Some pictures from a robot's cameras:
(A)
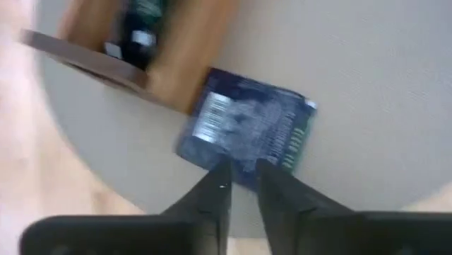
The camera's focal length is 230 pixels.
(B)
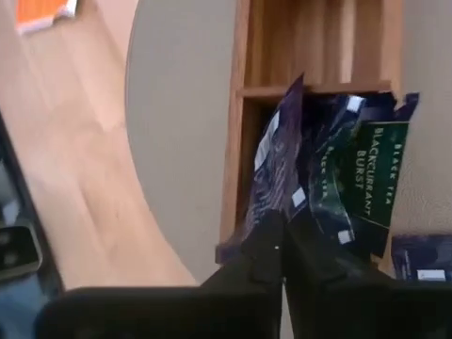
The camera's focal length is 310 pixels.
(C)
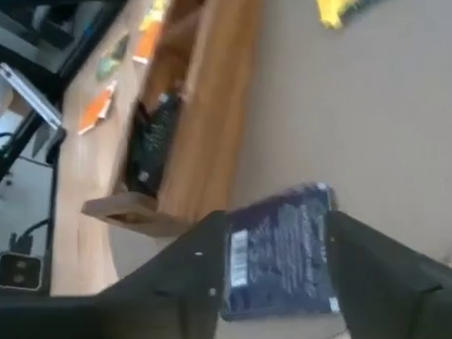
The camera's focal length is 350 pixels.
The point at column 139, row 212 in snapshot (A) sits 153 millimeters from the camera.
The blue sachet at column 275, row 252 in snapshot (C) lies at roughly 181 millimeters from the camera.
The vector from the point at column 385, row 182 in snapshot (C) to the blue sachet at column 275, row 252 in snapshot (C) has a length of 64 millimeters.
